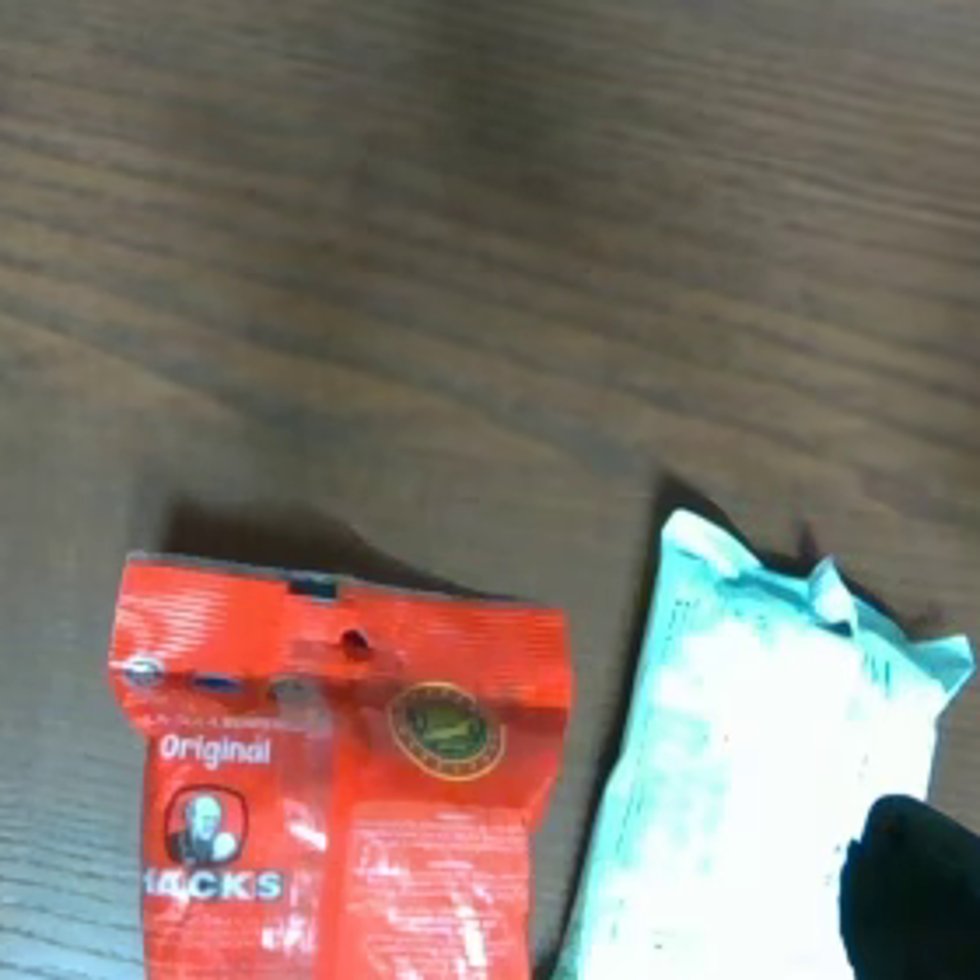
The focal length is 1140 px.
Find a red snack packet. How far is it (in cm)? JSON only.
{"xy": [348, 705], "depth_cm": 26.2}
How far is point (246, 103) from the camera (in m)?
0.31
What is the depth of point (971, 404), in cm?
31.4
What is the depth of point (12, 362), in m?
0.29
